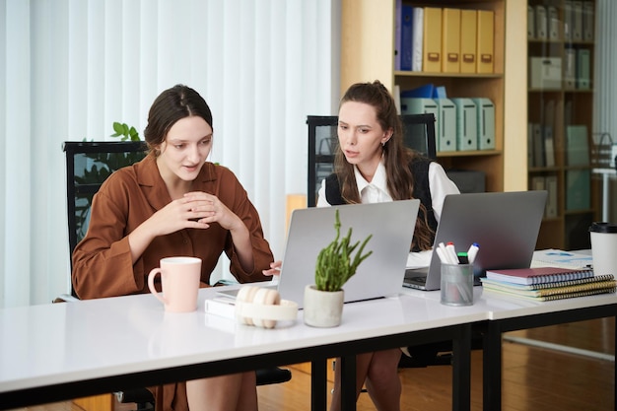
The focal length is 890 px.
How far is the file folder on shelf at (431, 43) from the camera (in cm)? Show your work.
Endpoints: (433, 7), (431, 73)
Real span ≈ 31.7 cm
Apparent span = sqrt((433 - 431)^2 + (73 - 7)^2) = 66 px
Distance from the camera = focal length * real span / apparent span = 890 * 31.7 / 66 = 427.5 cm
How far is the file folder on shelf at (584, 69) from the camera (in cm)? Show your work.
Endpoints: (583, 48), (583, 89)
Real span ≈ 20.2 cm
Apparent span = 89 - 48 = 41 px
Distance from the camera = focal length * real span / apparent span = 890 * 20.2 / 41 = 438.5 cm
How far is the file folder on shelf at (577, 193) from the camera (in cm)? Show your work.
Endpoints: (577, 170), (577, 211)
Real span ≈ 21.1 cm
Apparent span = 211 - 170 = 41 px
Distance from the camera = focal length * real span / apparent span = 890 * 21.1 / 41 = 458.0 cm
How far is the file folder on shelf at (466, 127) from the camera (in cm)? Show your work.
Endpoints: (462, 97), (468, 150)
Real span ≈ 26.8 cm
Apparent span = sqrt((468 - 462)^2 + (150 - 97)^2) = 53 px
Distance from the camera = focal length * real span / apparent span = 890 * 26.8 / 53 = 450.0 cm
